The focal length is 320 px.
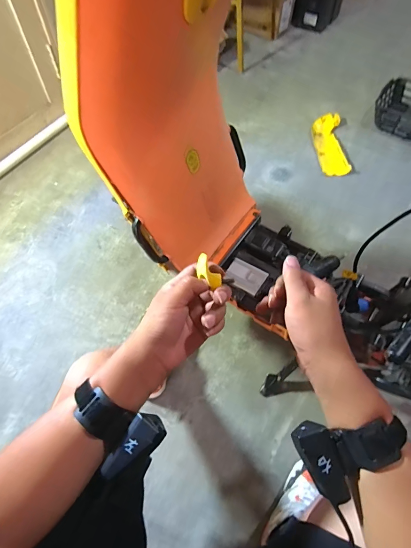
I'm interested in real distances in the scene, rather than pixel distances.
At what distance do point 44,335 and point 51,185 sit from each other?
621 mm

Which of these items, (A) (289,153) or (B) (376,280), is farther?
(A) (289,153)

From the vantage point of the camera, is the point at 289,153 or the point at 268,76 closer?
the point at 289,153

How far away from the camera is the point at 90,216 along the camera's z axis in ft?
3.799

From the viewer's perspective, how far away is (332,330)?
0.314 metres

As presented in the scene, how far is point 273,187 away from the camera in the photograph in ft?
4.178

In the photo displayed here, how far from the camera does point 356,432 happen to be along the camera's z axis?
0.290 metres

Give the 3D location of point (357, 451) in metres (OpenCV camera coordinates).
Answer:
(0.138, 0.161, 0.290)

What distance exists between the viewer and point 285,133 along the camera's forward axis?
4.856ft

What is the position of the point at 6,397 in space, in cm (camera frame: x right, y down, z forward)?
(-50.3, 31.2, 80.9)

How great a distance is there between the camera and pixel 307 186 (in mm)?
1291

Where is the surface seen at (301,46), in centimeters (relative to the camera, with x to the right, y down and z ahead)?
(59.0, -139.5, 195.4)

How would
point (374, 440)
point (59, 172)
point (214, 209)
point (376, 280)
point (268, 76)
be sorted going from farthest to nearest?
point (268, 76) > point (59, 172) > point (376, 280) > point (214, 209) > point (374, 440)

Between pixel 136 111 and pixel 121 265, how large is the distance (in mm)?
659

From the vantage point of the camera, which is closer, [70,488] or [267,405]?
[70,488]

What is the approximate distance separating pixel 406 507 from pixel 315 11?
100.68 inches

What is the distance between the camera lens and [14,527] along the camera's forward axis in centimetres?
28.7

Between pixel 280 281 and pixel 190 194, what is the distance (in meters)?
0.368

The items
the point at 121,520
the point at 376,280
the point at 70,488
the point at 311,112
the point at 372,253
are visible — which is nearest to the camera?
the point at 70,488

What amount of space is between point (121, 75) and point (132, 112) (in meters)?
0.064

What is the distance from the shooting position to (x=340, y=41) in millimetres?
1974

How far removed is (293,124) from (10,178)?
4.119ft

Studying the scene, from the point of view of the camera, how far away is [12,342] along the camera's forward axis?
2.909ft
